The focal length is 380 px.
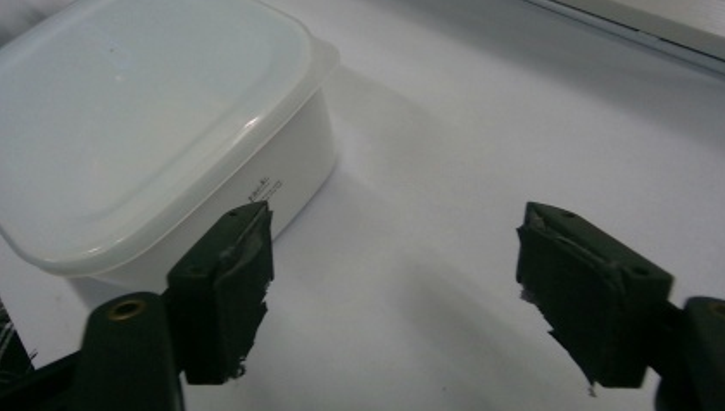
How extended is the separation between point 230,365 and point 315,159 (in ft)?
0.35

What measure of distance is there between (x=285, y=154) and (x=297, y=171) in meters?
0.01

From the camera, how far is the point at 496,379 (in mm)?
129

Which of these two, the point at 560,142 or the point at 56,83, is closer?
the point at 56,83

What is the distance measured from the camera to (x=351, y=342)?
5.59 inches

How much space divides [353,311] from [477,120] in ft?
0.35

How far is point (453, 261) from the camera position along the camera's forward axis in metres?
0.15

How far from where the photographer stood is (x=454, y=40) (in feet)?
0.69

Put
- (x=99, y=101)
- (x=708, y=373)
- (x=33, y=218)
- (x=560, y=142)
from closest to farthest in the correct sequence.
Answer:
(x=708, y=373) → (x=33, y=218) → (x=99, y=101) → (x=560, y=142)

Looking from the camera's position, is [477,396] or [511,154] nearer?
[477,396]

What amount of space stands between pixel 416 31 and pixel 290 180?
0.411 feet

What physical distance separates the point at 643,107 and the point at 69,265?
230 millimetres

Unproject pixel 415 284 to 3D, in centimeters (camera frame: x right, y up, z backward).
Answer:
(2.1, -3.1, -14.9)

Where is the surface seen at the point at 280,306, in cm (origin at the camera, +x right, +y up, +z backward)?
(-3.3, -4.1, -15.2)

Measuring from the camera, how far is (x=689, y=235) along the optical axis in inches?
5.60

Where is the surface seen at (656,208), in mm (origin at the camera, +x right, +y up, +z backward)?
(118, -1, -149)

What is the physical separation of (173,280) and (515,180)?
0.14m

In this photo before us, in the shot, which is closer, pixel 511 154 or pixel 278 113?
pixel 278 113

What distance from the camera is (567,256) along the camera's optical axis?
0.253 ft

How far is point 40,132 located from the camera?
5.00 inches

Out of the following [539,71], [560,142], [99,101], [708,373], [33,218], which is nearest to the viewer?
[708,373]

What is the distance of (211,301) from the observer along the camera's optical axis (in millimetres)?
65

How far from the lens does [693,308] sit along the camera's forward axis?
0.200 ft
